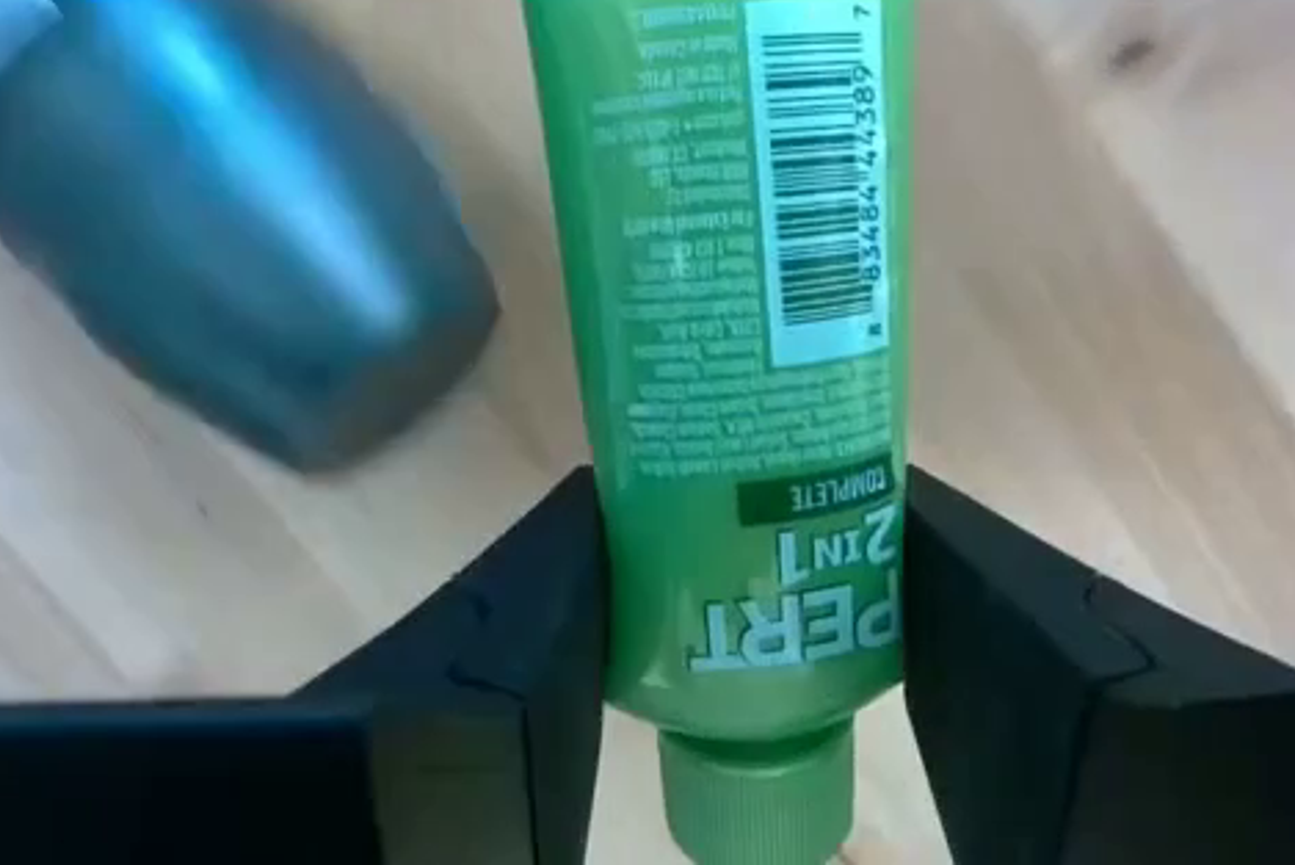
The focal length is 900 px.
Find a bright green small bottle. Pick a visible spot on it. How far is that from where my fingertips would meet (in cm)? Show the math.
Where the fingertips would meet: at (765, 522), depth ≈ 10.9 cm
Bright green small bottle: at (724, 261), depth ≈ 7.8 cm
Forward = object depth - fingertip depth = 7.8 - 10.9 = -3.1 cm
Right of the fingertips ≈ -0.6 cm
Down from the fingertips ≈ -2.8 cm
Distance = √(forward² + right² + down²) = √((-3.1)² + (-0.6)² + (-2.8)²) = 4.2 cm
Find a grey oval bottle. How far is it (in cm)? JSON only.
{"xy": [161, 178], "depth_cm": 11.1}
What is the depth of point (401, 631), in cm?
6.7
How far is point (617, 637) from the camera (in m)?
0.090
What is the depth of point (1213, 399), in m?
0.130
